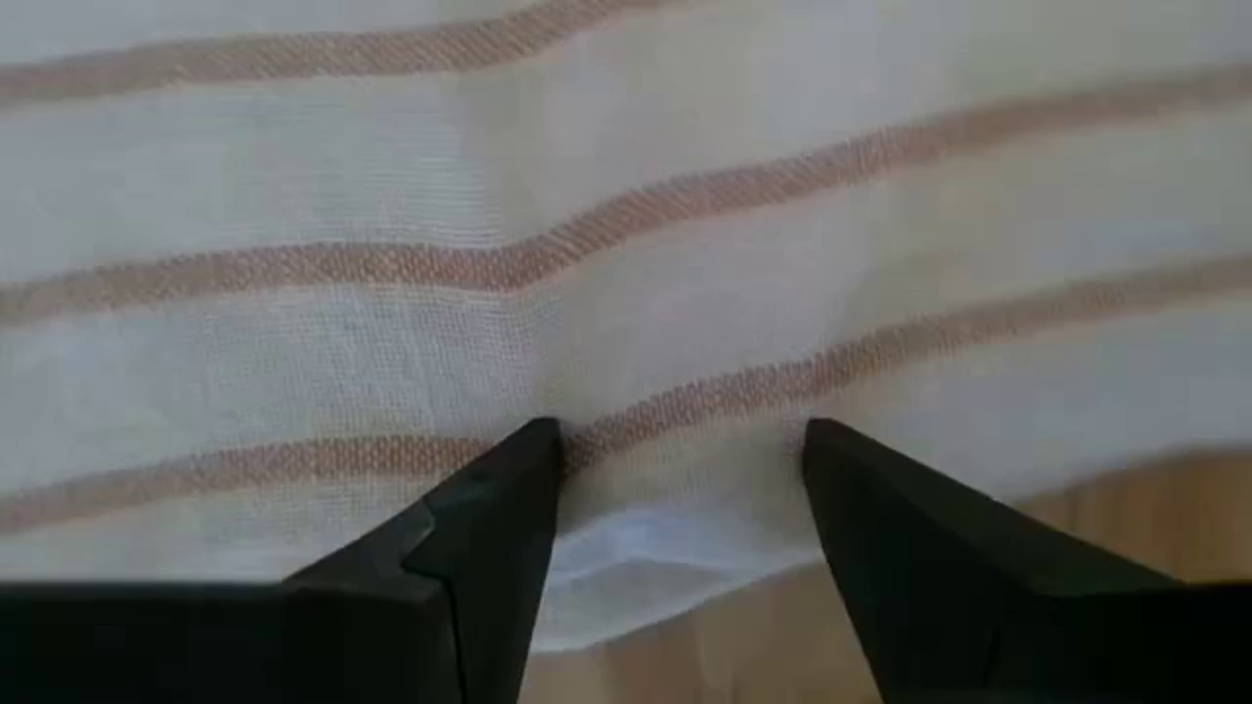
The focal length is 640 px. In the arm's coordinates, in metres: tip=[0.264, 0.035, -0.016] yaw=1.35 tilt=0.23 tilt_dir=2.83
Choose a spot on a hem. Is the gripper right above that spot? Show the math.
Hem: at (646, 558)
Going straight down, the gripper lands at: (686, 459)
Error right in the image ≈ -0.007 m
Error up in the image ≈ -0.017 m
Image right, in the arm's axes = (cos(yaw), sin(yaw)) = (cos(1.35), sin(1.35)) = (0.219, 0.976)
Image up, in the arm's axes = (-sin(yaw), cos(yaw)) = (-0.976, 0.219)
Move = error right · image right + error up · image up = -0.007 · (0.219, 0.976) + (-0.017) · (-0.976, 0.219) = (0.015, -0.011) m
Target = tip + move = (0.264, 0.035) + (0.015, -0.011) = (0.279, 0.024) m
Distance to move = √(0.015² + (-0.011)²) = 0.019 m
Lined up (within 0.02 m)? 0.019 < 0.02, so yes
